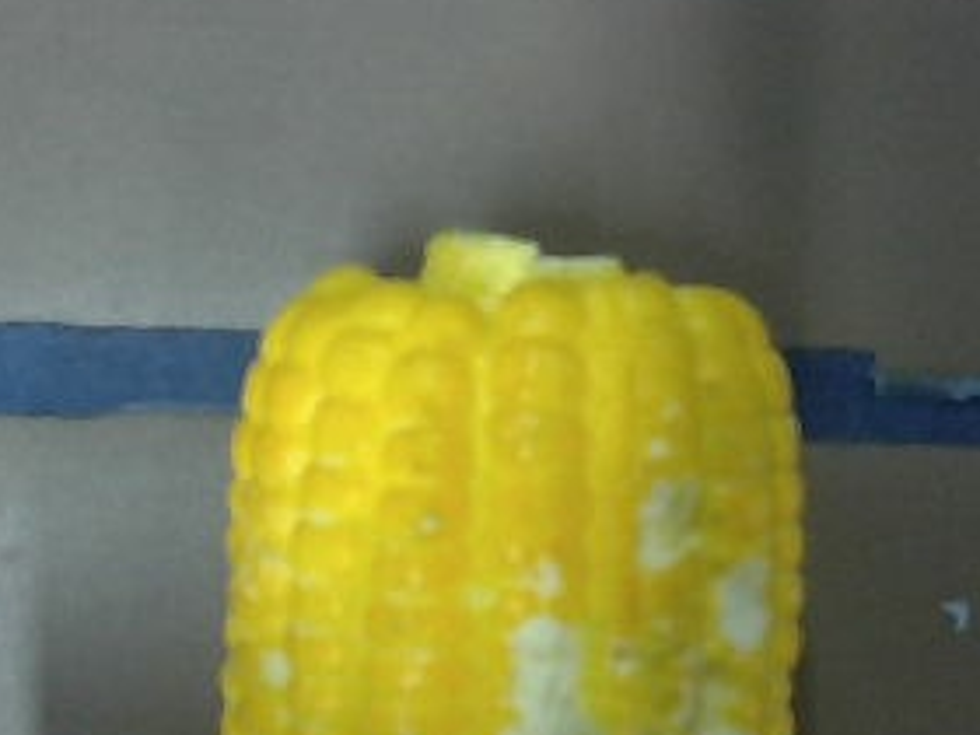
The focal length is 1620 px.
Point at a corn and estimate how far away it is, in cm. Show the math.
Pixel: (516, 547)
Endpoints: (226, 701), (792, 725)
Size in pixels = sqrt((792 - 226)**2 + (725 - 701)**2) = 567 px
Actual size ~ 4.8 cm
Depth = focal length * actual size / size in pixels = 1620 * 4.8 / 567 = 13.7 cm
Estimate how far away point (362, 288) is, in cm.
14.1
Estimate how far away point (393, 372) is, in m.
0.13
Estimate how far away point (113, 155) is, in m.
0.17
